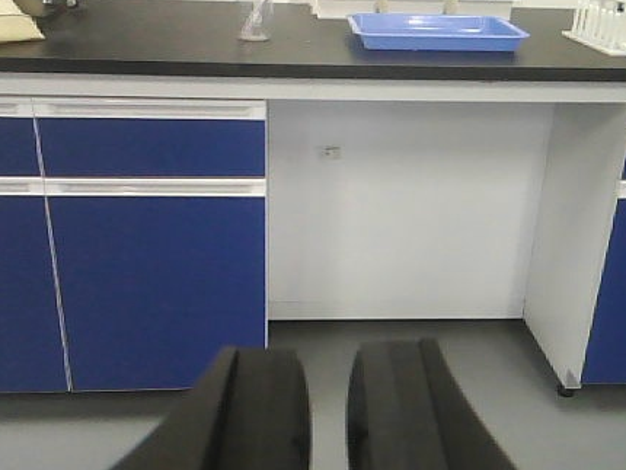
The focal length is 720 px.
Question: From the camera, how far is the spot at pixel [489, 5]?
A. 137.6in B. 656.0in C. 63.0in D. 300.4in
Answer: C

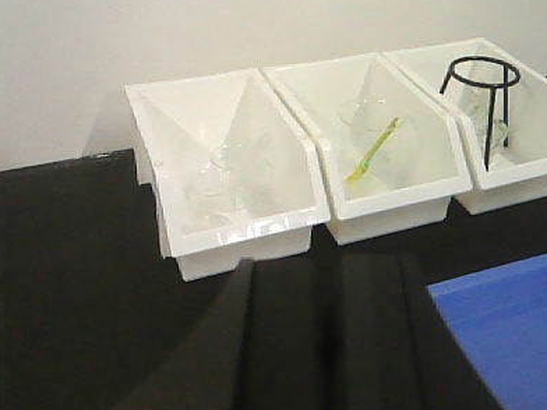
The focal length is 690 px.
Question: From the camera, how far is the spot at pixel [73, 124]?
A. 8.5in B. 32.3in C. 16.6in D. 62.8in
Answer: B

